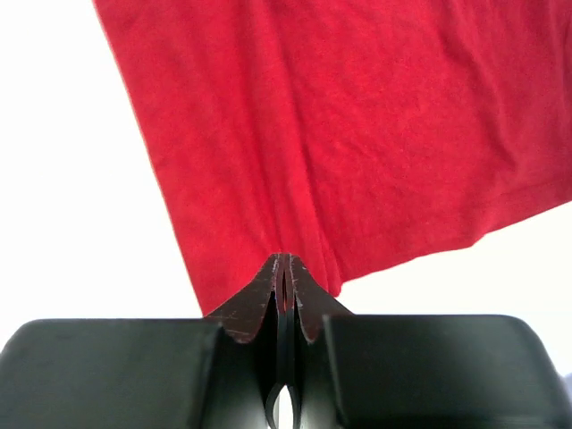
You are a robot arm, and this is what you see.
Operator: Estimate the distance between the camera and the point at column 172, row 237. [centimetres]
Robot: 23.6 cm
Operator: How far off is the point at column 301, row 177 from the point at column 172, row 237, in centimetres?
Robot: 9.8 cm
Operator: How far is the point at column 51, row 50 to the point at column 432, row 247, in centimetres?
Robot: 30.5 cm
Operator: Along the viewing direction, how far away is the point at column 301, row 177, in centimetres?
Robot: 25.4 cm
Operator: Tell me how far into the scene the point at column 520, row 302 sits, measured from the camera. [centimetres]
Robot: 36.0 cm
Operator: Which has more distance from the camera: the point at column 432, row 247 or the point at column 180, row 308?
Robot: the point at column 432, row 247
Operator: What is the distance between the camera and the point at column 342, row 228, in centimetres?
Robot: 27.5 cm
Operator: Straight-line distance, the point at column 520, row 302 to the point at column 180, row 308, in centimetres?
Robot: 33.8 cm
